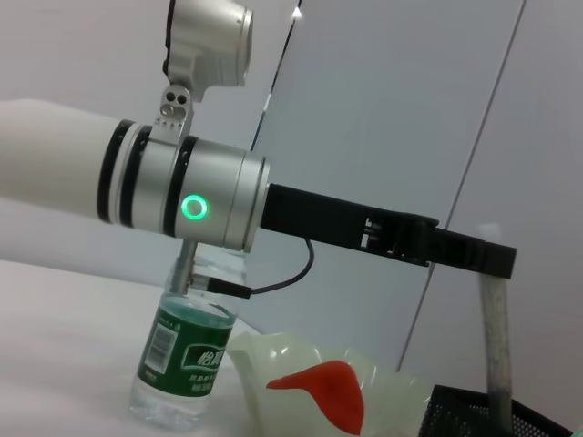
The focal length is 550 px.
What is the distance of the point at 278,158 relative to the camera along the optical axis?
852 mm

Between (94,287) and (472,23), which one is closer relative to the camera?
(472,23)

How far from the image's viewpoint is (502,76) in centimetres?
59.0

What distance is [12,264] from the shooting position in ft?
2.369

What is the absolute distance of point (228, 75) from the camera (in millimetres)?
309

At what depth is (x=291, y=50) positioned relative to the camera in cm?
89.1

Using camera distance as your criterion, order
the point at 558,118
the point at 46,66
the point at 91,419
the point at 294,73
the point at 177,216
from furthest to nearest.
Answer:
the point at 294,73 → the point at 46,66 → the point at 558,118 → the point at 91,419 → the point at 177,216

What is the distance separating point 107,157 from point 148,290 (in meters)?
0.575

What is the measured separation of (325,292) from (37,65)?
47.4cm

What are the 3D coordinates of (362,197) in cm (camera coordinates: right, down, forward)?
(8.2, -2.9, 70.1)

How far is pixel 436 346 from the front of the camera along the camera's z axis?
575 millimetres

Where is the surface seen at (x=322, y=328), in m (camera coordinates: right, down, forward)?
(0.032, 0.138, 0.702)

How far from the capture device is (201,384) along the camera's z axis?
0.413 metres

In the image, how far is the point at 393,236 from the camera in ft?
1.014

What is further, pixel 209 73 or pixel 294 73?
pixel 294 73

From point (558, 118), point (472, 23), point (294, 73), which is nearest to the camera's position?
point (558, 118)

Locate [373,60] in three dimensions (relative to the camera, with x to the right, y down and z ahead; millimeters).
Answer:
(101, -214, 744)

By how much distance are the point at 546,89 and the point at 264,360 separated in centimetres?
38.3

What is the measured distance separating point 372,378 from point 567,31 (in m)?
0.397

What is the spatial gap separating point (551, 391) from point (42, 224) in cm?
65.1

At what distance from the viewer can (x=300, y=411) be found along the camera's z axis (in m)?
0.396

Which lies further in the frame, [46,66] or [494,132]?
[46,66]

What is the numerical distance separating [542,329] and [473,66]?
0.974 feet
